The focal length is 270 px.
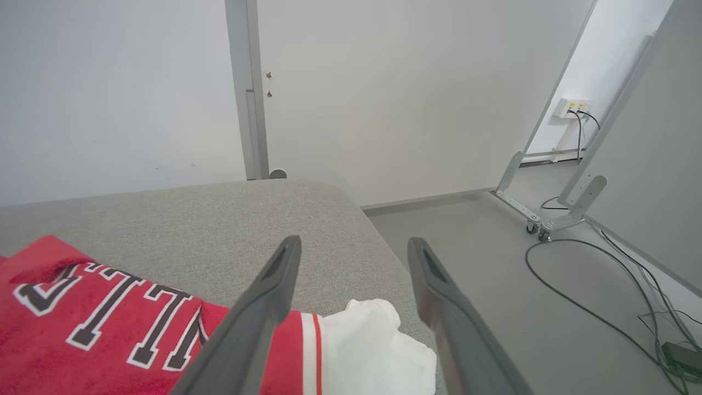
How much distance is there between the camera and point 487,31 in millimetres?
651

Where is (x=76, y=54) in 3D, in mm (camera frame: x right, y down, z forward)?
(-400, -208, 371)

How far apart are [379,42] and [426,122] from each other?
26.2cm

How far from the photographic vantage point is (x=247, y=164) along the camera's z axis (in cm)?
59.8

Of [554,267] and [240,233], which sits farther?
[554,267]

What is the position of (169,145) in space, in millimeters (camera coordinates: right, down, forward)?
(-333, -95, 491)

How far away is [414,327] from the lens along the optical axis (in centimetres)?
24.9

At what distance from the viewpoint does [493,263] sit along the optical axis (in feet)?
2.770

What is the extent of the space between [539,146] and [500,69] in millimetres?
851

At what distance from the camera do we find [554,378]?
0.576 metres

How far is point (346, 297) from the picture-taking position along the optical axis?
10.41 inches

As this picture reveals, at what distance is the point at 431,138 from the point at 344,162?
27.4 cm

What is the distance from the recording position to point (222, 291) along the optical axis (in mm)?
248

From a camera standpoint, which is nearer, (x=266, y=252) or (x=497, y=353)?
(x=497, y=353)

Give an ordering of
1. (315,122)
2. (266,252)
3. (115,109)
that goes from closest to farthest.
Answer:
(266,252) → (115,109) → (315,122)

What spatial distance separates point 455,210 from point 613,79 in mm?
1078

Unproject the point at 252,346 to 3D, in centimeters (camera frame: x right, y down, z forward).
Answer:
(-2.4, 3.7, 6.5)

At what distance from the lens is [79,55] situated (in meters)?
0.373

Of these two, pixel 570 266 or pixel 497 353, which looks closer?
pixel 497 353

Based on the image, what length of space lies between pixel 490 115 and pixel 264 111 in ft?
2.188

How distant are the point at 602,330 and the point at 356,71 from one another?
911mm

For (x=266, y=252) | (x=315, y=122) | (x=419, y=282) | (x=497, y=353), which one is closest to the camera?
(x=497, y=353)

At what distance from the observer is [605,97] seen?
129.9 cm
